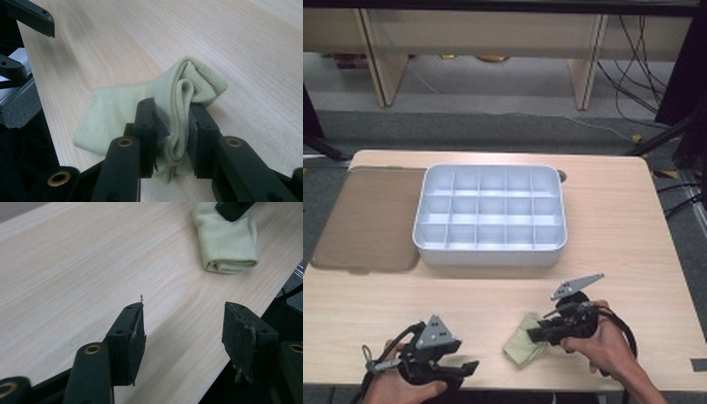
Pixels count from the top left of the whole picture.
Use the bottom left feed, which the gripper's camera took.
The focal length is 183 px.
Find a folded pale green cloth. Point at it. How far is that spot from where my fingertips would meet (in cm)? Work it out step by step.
Where the fingertips would meet: at (186, 313), depth ≈ 11.2 cm
Folded pale green cloth: at (225, 240), depth ≈ 16.3 cm
Forward = object depth − fingertip depth = 16.3 − 11.2 = 5.1 cm
Right of the fingertips ≈ 4.0 cm
Down from the fingertips ≈ -6.3 cm
Distance = √(forward² + right² + down²) = √(5.1² + 4.0² + (-6.3)²) = 9.0 cm
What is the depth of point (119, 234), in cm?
16.5
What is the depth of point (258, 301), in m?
0.159
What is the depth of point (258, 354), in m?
0.067
